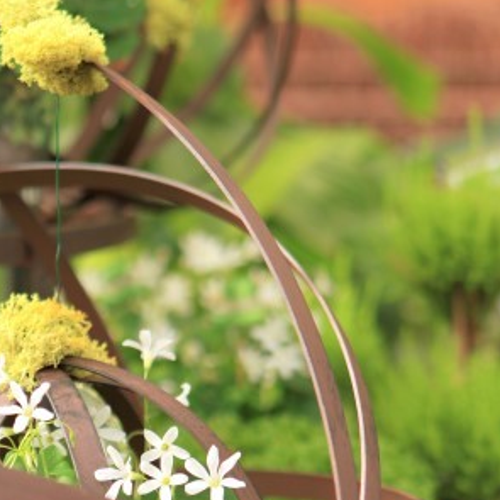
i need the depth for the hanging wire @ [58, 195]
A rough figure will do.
82 centimetres
